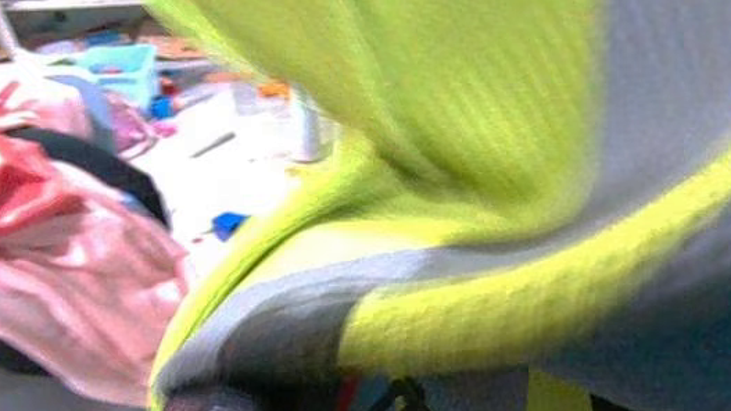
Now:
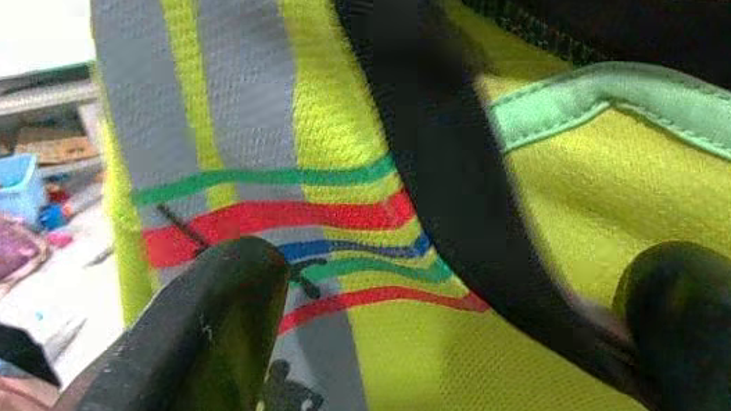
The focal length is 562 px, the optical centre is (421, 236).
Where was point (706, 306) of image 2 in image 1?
on the gripper
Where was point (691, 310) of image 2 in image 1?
on the gripper
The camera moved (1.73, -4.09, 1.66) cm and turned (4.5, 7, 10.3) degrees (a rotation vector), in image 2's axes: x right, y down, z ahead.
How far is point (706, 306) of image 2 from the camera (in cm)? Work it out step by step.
Same point in image 1: it moves with the camera, so can't triangulate
Estimated depth ≈ 7.7 cm
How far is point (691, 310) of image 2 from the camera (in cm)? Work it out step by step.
Same point in image 1: it moves with the camera, so can't triangulate
Estimated depth ≈ 8.0 cm
